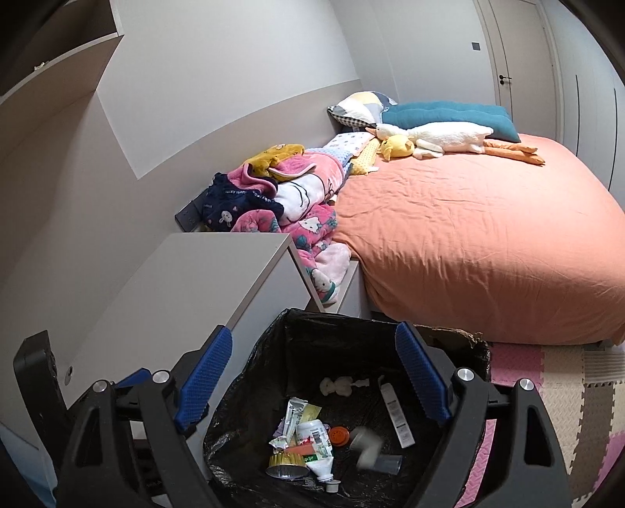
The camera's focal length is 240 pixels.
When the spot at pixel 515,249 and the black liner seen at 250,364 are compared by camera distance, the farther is the spot at pixel 515,249.
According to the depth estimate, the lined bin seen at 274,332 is 42.0cm from the camera.
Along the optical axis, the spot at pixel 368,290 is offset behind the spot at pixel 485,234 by 20.4cm.
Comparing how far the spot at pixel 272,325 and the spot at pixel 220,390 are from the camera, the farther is the spot at pixel 272,325.
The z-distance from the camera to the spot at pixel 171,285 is 46.3cm.
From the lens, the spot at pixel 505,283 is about 58.6cm away.
